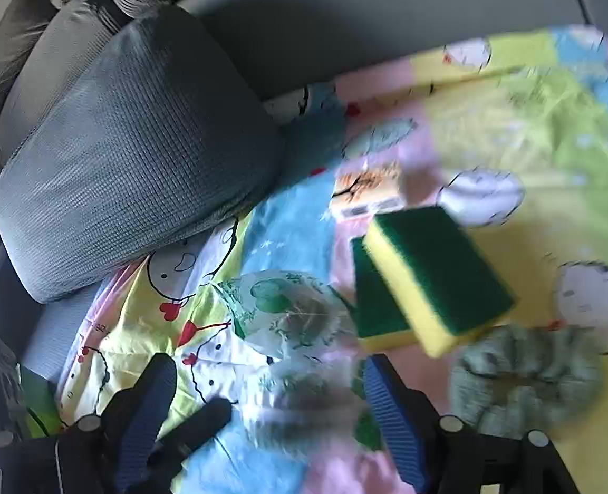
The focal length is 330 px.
> From where this photo was taken, how far away is the chunky waffle-knit grey cushion @ (137,153)?
34.2 cm
> I'd like to know how much farther the small orange-and-white packet @ (366,190) is than pixel (300,288) from where the camera is.
7.3 cm
> What is the true 3D distance from the chunky waffle-knit grey cushion @ (137,153) to the small orange-and-white packet @ (366,190)?
26.8 cm
> distance camera the soft grey-green scrunchie @ (527,385)
13.0 cm
> Estimate how far from the lens pixel (201,27) is.
36.4 cm
> How far is pixel (73,279) from where the picture was taken?
46.2 cm
> Find the distance between pixel (28,386) and the camera.
34.7 cm
